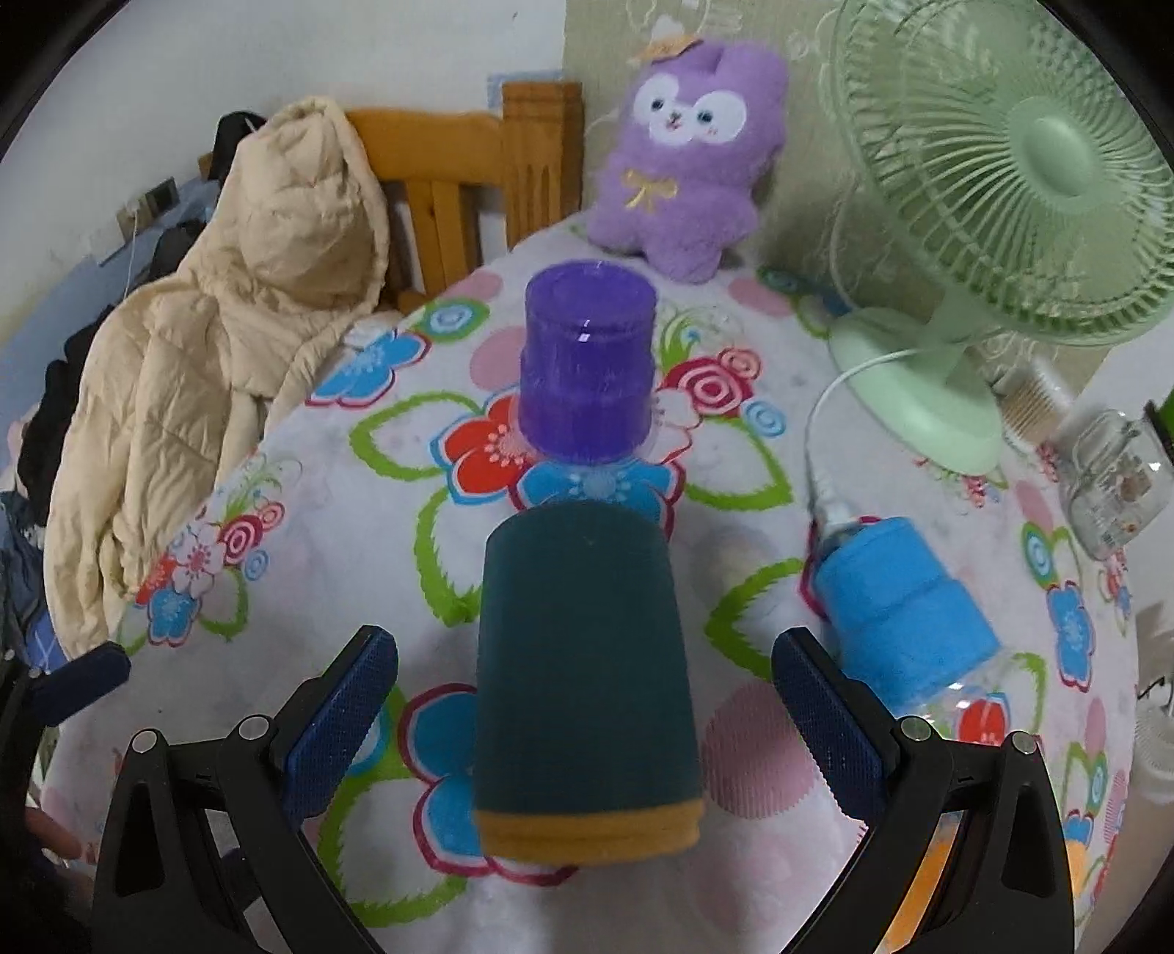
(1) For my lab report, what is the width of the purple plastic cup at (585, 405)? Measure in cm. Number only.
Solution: 5.6
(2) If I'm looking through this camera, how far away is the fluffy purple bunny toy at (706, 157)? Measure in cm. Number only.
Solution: 24.2
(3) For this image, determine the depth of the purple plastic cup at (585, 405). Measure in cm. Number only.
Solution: 18.2
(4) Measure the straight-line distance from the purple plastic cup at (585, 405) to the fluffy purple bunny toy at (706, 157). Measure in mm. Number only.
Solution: 230
